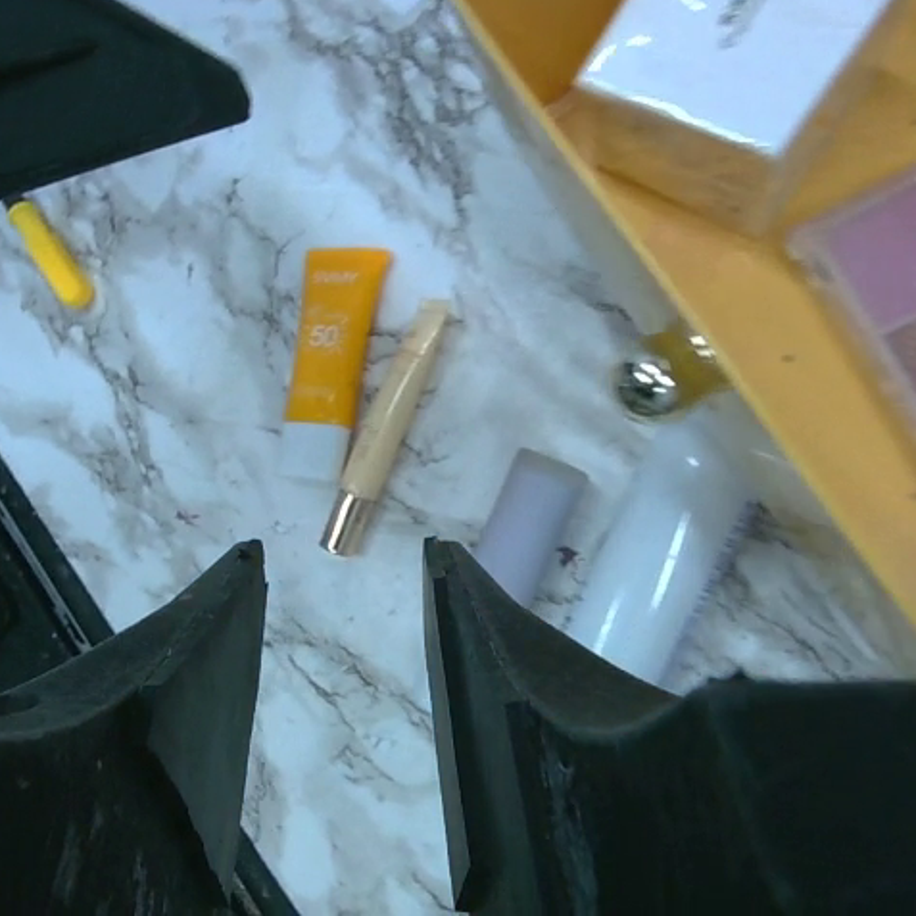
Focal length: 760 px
### Sweeping your eyes across the image from left to right, which do you reach first, the orange tube at x=342, y=287 or the pink palette at x=897, y=254?
A. the pink palette B. the orange tube
B

### Which way would a fan aimed from the pink palette at x=897, y=254 at the cream tube at x=381, y=434 push the air, right or left as seen by the camera?
A. left B. right
A

